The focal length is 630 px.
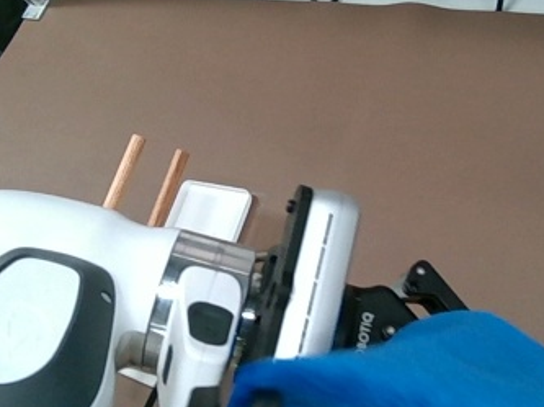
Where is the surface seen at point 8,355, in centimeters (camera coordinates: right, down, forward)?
(-11.6, 6.7, 27.9)

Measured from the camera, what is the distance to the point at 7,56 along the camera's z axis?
1.211 metres

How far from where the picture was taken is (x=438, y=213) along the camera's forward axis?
0.637 metres

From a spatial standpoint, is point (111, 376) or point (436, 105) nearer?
point (111, 376)

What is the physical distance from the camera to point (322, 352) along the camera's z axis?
1.029 feet

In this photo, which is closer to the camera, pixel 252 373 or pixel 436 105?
pixel 252 373

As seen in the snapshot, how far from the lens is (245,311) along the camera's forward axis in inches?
12.85

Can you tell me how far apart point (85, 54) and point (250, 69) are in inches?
14.51

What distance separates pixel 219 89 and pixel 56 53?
1.375 feet

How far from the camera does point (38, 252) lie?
1.035ft

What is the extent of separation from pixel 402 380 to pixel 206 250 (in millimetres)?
191

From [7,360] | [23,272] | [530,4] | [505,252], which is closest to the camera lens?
[7,360]

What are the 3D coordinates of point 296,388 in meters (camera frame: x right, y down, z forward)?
(0.006, 0.048, 0.165)

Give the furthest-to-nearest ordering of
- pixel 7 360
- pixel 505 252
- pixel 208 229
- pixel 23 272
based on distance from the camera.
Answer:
pixel 208 229 > pixel 505 252 > pixel 23 272 > pixel 7 360

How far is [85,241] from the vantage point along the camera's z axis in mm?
332

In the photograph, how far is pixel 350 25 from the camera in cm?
80.5

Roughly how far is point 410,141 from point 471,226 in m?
0.124

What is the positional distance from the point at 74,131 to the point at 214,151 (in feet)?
0.971

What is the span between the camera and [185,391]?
293 millimetres

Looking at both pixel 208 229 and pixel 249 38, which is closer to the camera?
pixel 208 229

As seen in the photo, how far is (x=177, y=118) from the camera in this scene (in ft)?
2.937

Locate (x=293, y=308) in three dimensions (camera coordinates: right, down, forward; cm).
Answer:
(1.1, 5.2, 31.4)

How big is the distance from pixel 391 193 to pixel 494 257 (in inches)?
5.16
